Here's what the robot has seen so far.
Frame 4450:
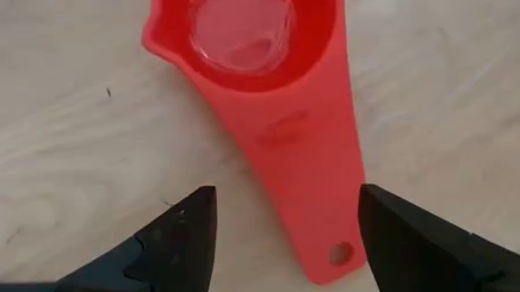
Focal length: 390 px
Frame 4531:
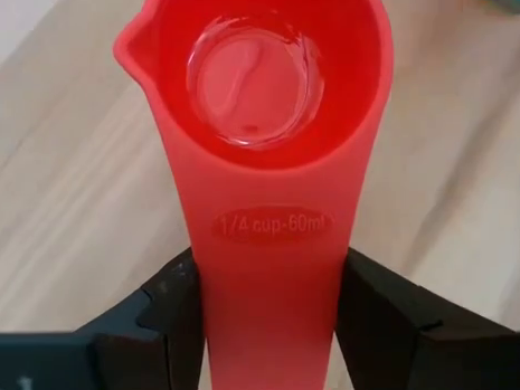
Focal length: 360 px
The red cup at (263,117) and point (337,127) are 1.8 centimeters apart.
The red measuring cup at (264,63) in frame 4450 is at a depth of 14.3 centimeters.
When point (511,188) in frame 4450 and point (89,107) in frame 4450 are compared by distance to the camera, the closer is point (89,107) in frame 4450.
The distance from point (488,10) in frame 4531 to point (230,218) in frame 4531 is 18.8 centimeters.
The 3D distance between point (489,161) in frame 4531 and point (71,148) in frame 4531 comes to 18.5 centimeters.
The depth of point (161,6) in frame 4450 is 12.1 centimeters.
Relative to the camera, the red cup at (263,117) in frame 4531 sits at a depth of 8.7 centimeters.
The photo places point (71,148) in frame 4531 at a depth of 14.2 centimeters.
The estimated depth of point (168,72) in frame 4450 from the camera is 14.5 centimeters.
